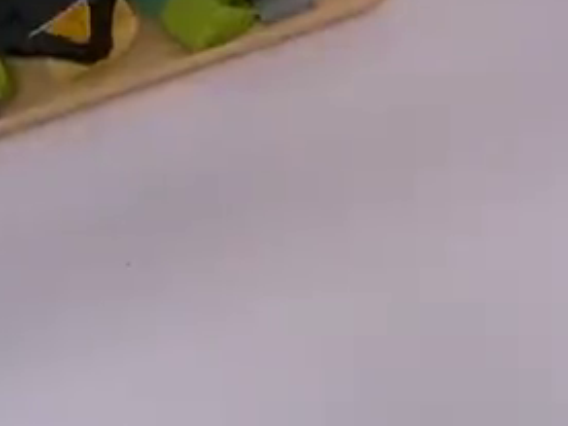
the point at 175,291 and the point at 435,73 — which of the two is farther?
the point at 435,73

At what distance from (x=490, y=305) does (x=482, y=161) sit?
0.235 ft

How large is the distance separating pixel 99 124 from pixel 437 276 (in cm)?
18.2

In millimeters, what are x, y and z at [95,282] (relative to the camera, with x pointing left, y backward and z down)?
(84, -374, 30)

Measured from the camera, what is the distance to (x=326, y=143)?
396 mm

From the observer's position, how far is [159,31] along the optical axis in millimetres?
425

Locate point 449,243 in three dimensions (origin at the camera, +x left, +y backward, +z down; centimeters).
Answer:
(-7.6, -37.0, 1.4)

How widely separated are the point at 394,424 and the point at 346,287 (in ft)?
0.202

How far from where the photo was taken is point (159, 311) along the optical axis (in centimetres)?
36.6

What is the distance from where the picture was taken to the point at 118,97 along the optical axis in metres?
0.414

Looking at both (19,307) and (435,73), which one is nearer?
(19,307)

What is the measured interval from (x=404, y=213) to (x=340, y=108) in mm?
65

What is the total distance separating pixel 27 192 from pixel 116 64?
7.9 cm

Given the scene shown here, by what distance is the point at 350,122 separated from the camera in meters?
0.400

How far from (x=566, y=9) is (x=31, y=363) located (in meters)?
0.320

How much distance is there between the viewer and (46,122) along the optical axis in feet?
1.346

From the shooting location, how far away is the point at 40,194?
39.4 centimetres

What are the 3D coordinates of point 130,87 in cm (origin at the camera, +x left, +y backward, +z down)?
(7.8, -41.0, -6.4)

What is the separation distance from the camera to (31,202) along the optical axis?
0.393 metres

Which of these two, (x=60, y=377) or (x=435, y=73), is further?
(x=435, y=73)

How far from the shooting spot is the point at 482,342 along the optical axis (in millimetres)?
351
